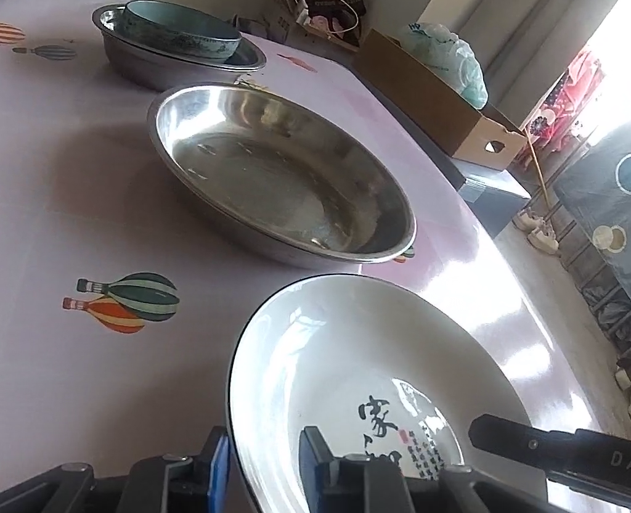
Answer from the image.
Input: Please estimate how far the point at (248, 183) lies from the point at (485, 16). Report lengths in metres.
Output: 1.47
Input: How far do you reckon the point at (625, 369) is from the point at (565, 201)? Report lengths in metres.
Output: 0.94
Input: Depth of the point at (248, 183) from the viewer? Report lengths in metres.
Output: 0.32
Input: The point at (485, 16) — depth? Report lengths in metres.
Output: 1.37
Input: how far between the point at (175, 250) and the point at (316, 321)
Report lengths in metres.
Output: 0.09
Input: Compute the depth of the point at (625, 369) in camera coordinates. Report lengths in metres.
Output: 1.79
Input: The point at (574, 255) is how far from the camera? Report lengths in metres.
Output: 2.24
